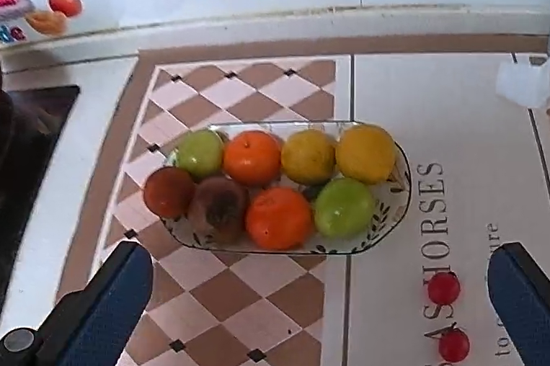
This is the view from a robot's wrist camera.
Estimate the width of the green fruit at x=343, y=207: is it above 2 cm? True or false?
True.
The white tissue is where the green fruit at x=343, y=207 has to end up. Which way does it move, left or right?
Right.
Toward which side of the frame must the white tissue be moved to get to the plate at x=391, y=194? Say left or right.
Left.
